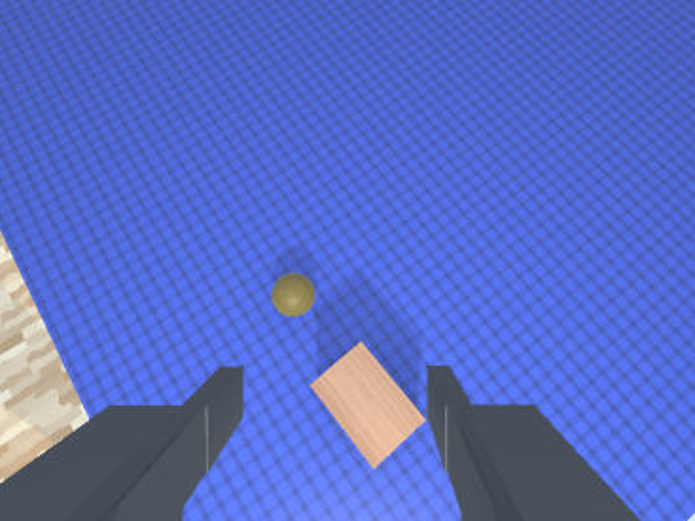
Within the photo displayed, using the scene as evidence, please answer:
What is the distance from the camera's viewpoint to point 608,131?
52.5 cm

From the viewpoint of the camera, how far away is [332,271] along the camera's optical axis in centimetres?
48.7

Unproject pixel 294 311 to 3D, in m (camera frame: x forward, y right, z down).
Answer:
(0.444, -0.050, 0.048)

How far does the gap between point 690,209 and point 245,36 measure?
22.51 inches

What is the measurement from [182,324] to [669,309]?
49.6 cm

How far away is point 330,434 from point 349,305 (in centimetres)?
12.2

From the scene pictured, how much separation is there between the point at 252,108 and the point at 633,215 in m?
0.46

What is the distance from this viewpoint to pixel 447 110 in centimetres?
54.2

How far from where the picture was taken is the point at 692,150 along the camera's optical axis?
513 millimetres

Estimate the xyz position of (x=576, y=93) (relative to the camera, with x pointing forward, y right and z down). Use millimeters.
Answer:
(543, 281, -205)

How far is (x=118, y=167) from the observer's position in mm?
536

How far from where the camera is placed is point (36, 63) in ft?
1.93

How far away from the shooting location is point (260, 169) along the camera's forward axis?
1.731 ft

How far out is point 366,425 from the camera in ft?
1.22
